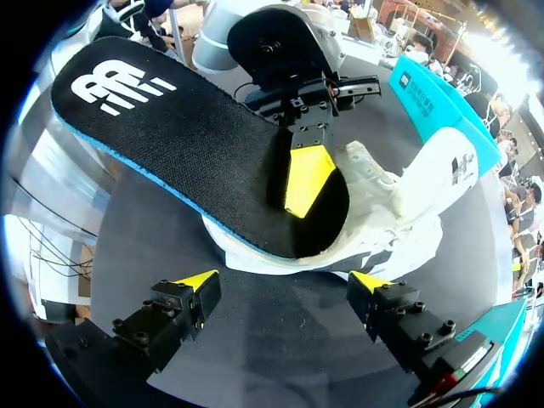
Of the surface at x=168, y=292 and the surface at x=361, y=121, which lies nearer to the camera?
The surface at x=168, y=292
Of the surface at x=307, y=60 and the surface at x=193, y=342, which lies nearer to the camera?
The surface at x=307, y=60
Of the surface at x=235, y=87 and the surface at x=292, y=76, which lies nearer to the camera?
The surface at x=292, y=76
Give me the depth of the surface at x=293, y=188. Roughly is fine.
98 mm
